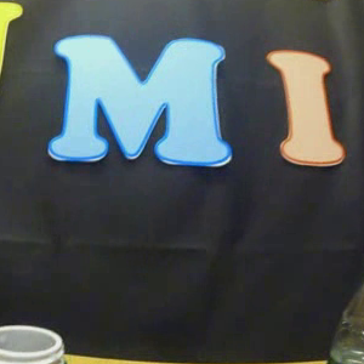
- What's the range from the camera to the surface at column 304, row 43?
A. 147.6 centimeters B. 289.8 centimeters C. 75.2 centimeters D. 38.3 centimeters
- C
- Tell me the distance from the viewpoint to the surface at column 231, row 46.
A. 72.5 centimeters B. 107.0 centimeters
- A
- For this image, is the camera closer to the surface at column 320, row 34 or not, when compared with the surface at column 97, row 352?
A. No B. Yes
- A
